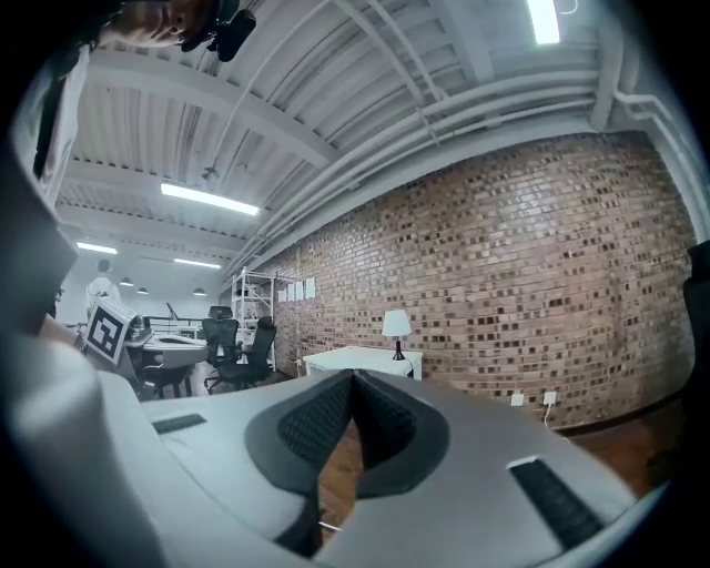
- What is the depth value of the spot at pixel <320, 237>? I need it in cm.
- about 223.3 centimeters
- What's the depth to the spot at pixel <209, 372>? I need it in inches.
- about 84.4 inches
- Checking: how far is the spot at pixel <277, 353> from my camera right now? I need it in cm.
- about 271.2 centimeters
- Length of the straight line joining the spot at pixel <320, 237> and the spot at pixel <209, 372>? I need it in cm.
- about 299.4 centimeters
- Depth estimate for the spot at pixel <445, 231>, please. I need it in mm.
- about 1208 millimeters
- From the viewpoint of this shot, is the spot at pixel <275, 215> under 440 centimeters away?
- yep
